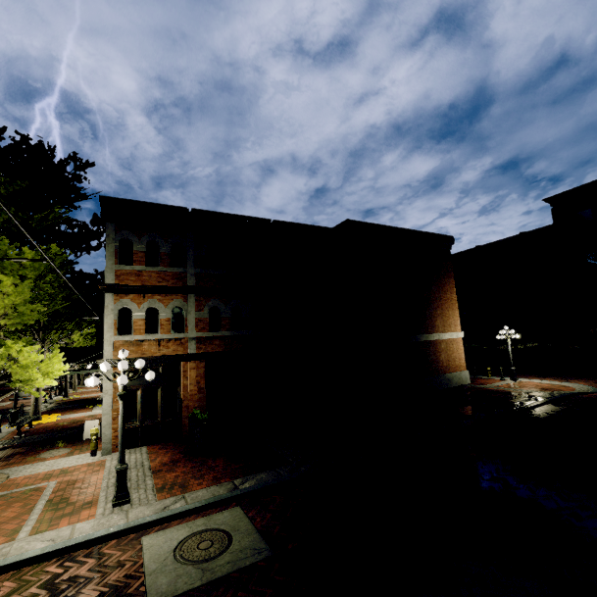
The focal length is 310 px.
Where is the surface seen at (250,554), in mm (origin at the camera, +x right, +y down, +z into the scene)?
(-863, 4629, 5699)

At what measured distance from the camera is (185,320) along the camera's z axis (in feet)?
44.0

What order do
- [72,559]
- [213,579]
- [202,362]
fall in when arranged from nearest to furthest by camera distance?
1. [213,579]
2. [72,559]
3. [202,362]

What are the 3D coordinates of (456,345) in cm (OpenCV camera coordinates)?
(1088, 325, 2151)

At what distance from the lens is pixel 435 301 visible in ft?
69.5

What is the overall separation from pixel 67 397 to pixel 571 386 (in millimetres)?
37237

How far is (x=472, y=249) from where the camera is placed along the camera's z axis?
3891cm

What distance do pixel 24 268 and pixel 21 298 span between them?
0.97 metres

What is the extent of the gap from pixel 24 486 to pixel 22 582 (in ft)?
16.3

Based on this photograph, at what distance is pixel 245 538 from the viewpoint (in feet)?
20.2

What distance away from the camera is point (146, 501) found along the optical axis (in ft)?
25.3

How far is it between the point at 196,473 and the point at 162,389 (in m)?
4.55

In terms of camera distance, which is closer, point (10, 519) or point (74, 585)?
point (74, 585)

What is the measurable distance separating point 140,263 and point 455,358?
1987cm

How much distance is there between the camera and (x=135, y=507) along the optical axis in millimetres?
7449

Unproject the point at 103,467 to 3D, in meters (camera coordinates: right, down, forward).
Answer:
(-6.34, 5.49, 10.28)

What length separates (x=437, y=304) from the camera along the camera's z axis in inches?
836

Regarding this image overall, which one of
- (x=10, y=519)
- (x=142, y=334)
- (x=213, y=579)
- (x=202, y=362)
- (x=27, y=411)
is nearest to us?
(x=213, y=579)

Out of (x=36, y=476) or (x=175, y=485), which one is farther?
(x=36, y=476)

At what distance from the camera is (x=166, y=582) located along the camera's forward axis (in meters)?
5.15

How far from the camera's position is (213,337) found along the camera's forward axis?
45.4 ft

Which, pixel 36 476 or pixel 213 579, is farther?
pixel 36 476

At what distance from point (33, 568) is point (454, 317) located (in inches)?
897
